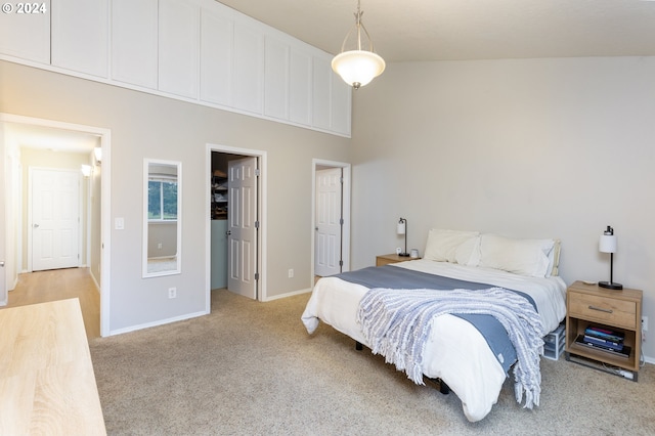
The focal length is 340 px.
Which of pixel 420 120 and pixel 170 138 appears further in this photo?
pixel 420 120

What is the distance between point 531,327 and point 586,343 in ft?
3.73

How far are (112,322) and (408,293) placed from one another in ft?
9.52

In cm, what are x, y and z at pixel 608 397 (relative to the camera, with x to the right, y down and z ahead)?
(199, 127, 238)

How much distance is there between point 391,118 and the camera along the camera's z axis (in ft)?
16.1

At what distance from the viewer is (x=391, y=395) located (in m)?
2.35

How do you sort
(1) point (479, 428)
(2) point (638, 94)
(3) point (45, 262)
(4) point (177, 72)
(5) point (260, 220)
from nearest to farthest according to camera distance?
(1) point (479, 428), (2) point (638, 94), (4) point (177, 72), (5) point (260, 220), (3) point (45, 262)

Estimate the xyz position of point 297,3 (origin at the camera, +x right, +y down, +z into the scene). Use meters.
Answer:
(-0.32, -2.28, 3.58)

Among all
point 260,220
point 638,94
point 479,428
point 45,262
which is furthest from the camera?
point 45,262

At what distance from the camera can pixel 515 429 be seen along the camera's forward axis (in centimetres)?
201

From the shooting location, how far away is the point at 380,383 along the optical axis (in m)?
2.51

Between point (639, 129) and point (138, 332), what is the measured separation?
201 inches

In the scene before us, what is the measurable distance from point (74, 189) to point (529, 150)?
26.1ft

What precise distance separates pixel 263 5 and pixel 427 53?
2.01 meters

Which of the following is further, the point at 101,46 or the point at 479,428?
the point at 101,46

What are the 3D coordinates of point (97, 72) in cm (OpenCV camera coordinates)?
(-217, -138, 318)

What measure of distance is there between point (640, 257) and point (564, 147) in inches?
47.0

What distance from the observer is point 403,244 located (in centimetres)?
481

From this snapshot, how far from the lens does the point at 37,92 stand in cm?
293

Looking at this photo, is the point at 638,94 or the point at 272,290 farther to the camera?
the point at 272,290

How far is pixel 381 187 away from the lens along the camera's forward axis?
507 centimetres

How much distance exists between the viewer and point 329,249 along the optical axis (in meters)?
5.88

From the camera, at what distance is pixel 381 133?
5047mm
